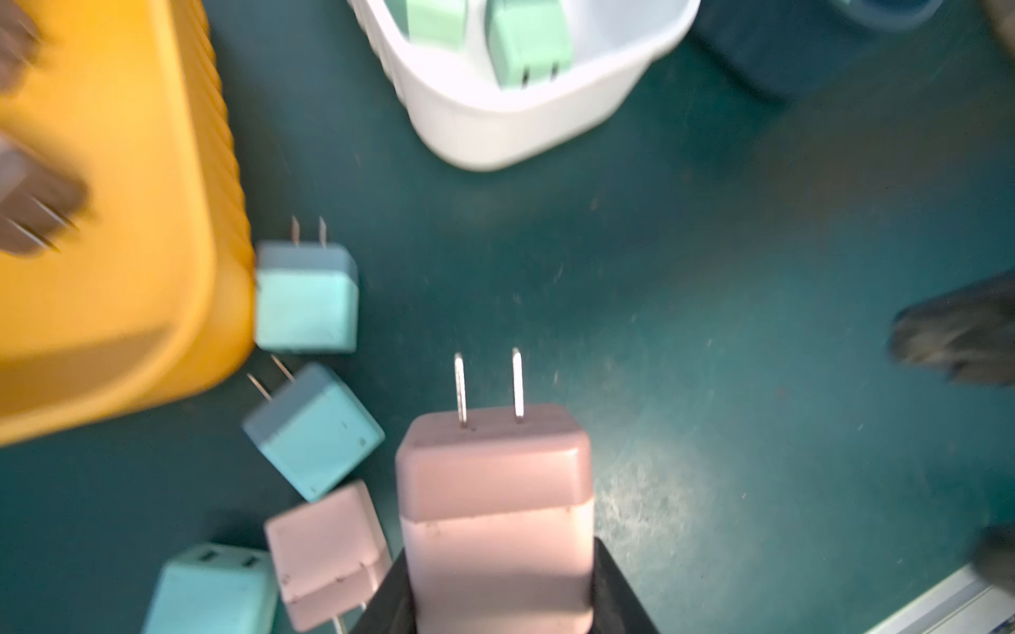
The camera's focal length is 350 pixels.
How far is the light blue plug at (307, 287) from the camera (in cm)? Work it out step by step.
Actual size ~ 4.8 cm
Endpoints: (306, 352), (308, 243)
Apparent size = sqrt((308 - 306)**2 + (352 - 243)**2) = 109 px
Distance from the camera = focal length * actual size / apparent size = 350 * 4.8 / 109 = 15.4 cm
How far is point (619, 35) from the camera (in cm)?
20.8
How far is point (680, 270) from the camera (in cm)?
22.0
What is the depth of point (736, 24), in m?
0.21
